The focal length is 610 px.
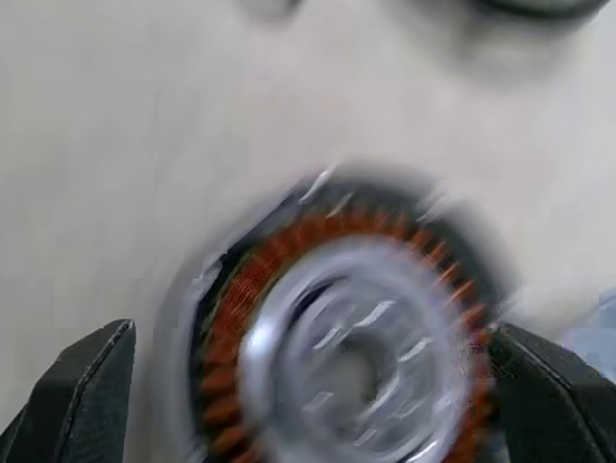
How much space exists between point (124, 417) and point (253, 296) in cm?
3.9

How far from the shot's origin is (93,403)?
0.254ft

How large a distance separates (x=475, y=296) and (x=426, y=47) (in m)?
0.085

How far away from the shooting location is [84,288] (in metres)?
0.124

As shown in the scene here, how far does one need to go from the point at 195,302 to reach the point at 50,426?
0.198 ft

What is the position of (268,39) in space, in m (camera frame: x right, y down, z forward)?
(-0.011, -0.052, 0.168)

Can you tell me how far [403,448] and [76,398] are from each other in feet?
0.245

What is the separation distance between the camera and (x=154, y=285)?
0.131m

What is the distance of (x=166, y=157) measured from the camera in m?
0.144

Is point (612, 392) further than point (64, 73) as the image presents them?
No

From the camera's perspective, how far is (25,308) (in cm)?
11.8

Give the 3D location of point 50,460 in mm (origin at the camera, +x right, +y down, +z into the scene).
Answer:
(-29, 26, 66)

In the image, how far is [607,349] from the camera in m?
0.153

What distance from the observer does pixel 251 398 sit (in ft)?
0.378

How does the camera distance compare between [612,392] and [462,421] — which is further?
[462,421]

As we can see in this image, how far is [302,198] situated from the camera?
0.153 meters

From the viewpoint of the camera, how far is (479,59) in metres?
0.200

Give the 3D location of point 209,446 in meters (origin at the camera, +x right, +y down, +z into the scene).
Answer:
(-0.019, 0.041, 0.114)

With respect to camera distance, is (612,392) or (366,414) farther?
(366,414)

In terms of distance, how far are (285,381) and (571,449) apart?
5.5 cm

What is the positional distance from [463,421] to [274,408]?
45 millimetres
